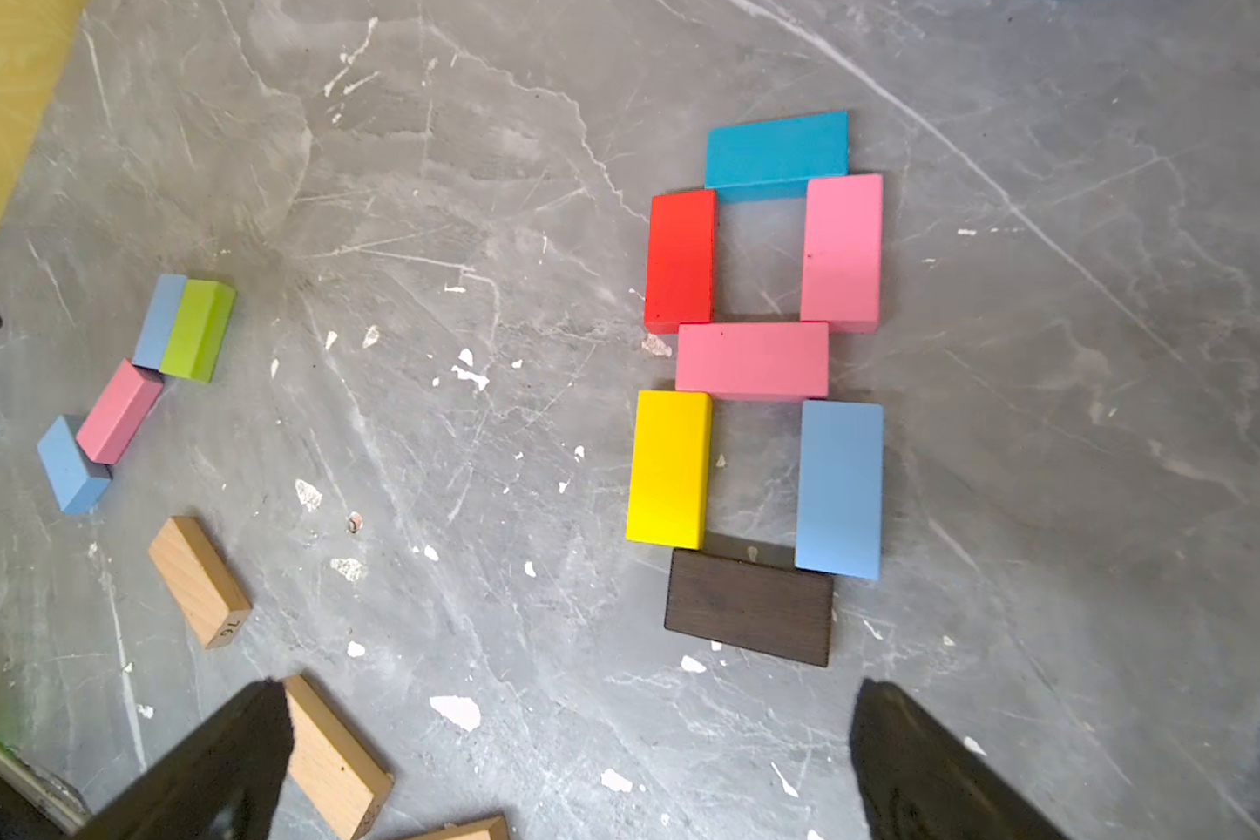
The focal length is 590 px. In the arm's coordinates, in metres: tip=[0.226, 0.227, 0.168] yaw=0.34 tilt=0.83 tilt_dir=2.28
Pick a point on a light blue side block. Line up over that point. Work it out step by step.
Light blue side block: pixel (837, 489)
Going straight down, the gripper lands at: (701, 633)
Error right in the picture ≈ 0.053 m
Error up in the picture ≈ 0.049 m
Picture right, in the arm's axes = (cos(yaw), sin(yaw)) = (cos(0.34), sin(0.34)) = (0.943, 0.333)
Picture up, in the arm's axes = (-sin(yaw), cos(yaw)) = (-0.333, 0.943)
Move = error right × picture right + error up × picture up = 0.053 × (0.943, 0.333) + 0.049 × (-0.333, 0.943) = (0.034, 0.064) m
New position = tip + move = (0.226, 0.227) + (0.034, 0.064) = (0.260, 0.291) m
Length of the move = √(0.034² + 0.064²) = 0.072 m
Lined up before the move (within 0.02 m)? 0.072 ≥ 0.02, so no
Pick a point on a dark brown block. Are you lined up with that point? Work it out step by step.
Dark brown block: pixel (749, 609)
Going straight down, the gripper lands at: (701, 633)
Error right in the picture ≈ 0.019 m
Error up in the picture ≈ 0.008 m
Picture right, in the arm's axes = (cos(yaw), sin(yaw)) = (cos(0.34), sin(0.34)) = (0.943, 0.333)
Picture up, in the arm's axes = (-sin(yaw), cos(yaw)) = (-0.333, 0.943)
Move = error right × picture right + error up × picture up = 0.019 × (0.943, 0.333) + 0.008 × (-0.333, 0.943) = (0.015, 0.014) m
New position = tip + move = (0.226, 0.227) + (0.015, 0.014) = (0.241, 0.241) m
Length of the move = √(0.015² + 0.014²) = 0.021 m
Lined up (within 0.02 m)? 0.021 ≥ 0.02, so no
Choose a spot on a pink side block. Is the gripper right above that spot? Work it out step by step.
Pink side block: pixel (842, 253)
Going straight down, the gripper lands at: (701, 633)
Error right in the picture ≈ 0.065 m
Error up in the picture ≈ 0.137 m
Picture right, in the arm's axes = (cos(yaw), sin(yaw)) = (cos(0.34), sin(0.34)) = (0.943, 0.333)
Picture up, in the arm's axes = (-sin(yaw), cos(yaw)) = (-0.333, 0.943)
Move = error right × picture right + error up × picture up = 0.065 × (0.943, 0.333) + 0.137 × (-0.333, 0.943) = (0.016, 0.151) m
New position = tip + move = (0.226, 0.227) + (0.016, 0.151) = (0.242, 0.378) m
Length of the move = √(0.016² + 0.151²) = 0.152 m
Lined up (within 0.02 m)? 0.152 ≥ 0.02, so no
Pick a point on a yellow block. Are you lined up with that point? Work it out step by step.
Yellow block: pixel (671, 470)
Going straight down, the gripper lands at: (701, 633)
Error right in the picture ≈ -0.008 m
Error up in the picture ≈ 0.058 m
Picture right, in the arm's axes = (cos(yaw), sin(yaw)) = (cos(0.34), sin(0.34)) = (0.943, 0.333)
Picture up, in the arm's axes = (-sin(yaw), cos(yaw)) = (-0.333, 0.943)
Move = error right × picture right + error up × picture up = -0.008 × (0.943, 0.333) + 0.058 × (-0.333, 0.943) = (-0.027, 0.052) m
New position = tip + move = (0.226, 0.227) + (-0.027, 0.052) = (0.199, 0.279) m
Length of the move = √((-0.027)² + 0.052²) = 0.059 m
Lined up (within 0.02 m)? 0.059 ≥ 0.02, so no
